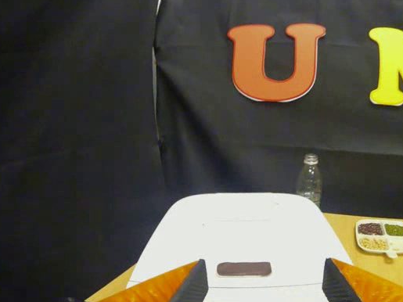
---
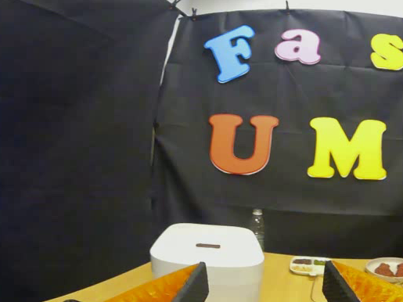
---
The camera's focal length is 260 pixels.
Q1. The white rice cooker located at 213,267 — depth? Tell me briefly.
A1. About 39.7 cm.

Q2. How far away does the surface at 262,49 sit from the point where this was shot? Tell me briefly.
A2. 111.6 cm.

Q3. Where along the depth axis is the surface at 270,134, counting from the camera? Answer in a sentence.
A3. It's roughly 104.7 cm from the lens.

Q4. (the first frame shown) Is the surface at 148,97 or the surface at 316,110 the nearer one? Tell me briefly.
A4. the surface at 316,110

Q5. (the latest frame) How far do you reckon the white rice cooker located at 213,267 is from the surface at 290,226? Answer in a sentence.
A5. I get 66.0 cm.

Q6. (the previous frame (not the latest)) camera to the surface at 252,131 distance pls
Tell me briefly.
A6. 77.7 cm from the camera.

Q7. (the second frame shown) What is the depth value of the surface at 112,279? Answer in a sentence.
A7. That's 59.9 cm.

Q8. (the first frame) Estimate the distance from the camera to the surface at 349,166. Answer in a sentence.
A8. Its depth is about 65.6 cm.

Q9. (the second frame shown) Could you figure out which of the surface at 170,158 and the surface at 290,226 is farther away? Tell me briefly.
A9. Looks like the surface at 170,158.

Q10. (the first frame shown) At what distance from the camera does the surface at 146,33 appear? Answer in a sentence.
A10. That's 80.9 cm.

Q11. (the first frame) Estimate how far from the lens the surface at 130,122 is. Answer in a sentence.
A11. It's about 84.2 cm away.

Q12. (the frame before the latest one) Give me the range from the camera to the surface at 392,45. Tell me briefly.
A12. Depth: 52.0 cm.

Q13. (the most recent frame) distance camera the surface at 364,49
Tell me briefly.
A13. 89.1 cm or so.

